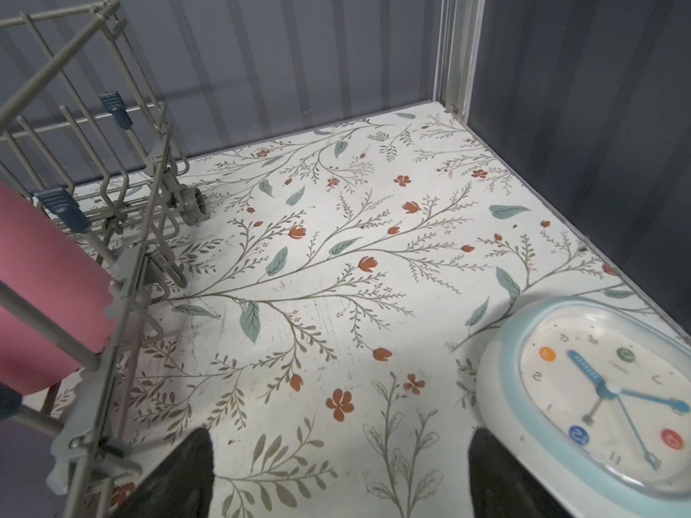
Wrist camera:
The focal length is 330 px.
### The spot at (119, 464) or the spot at (80, 281): which one is farther away from the camera?
the spot at (80, 281)

### Estimate the camera's range to the spot at (126, 278). I need it in m. Roughly is fine.
0.16 meters

### Quick check: how far is the spot at (126, 278) from the spot at (80, 281), in m? Roughly is fine.
0.03 meters

### If you stretched a string from the spot at (119, 464) straight to the spot at (505, 398), how long would it be, in m? Roughly is fine.
0.17 meters

### What is the Euclidean distance between the spot at (425, 233) and the spot at (580, 133), in m? Roughly is fine.
0.16 meters

### Hey, which is nearer the camera, the spot at (505, 398) or the spot at (425, 233)?
the spot at (505, 398)

### How far off is the spot at (196, 82) from whoever took this picture, in m? Roughly is fine.
0.39 meters

